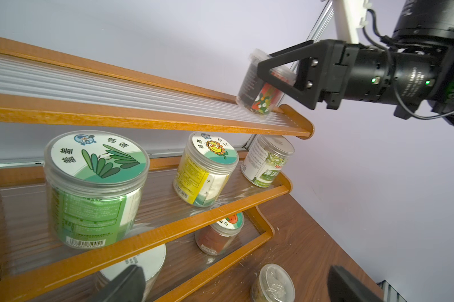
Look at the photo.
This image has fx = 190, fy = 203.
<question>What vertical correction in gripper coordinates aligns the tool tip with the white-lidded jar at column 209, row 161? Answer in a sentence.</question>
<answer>For the arm to point straight at the white-lidded jar at column 209, row 161, its up/down shift in the gripper's frame is 4.0 cm down.</answer>
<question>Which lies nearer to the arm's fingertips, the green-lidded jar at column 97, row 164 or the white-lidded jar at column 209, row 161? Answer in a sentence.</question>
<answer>Between the green-lidded jar at column 97, row 164 and the white-lidded jar at column 209, row 161, the closer to the fingers is the green-lidded jar.</answer>
